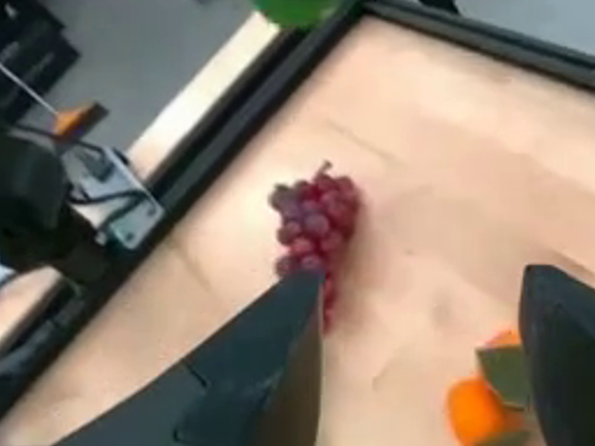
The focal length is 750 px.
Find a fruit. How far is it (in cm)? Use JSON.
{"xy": [491, 433], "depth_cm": 39.1}
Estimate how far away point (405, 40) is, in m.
0.698
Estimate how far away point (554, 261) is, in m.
0.470
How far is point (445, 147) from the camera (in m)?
0.586
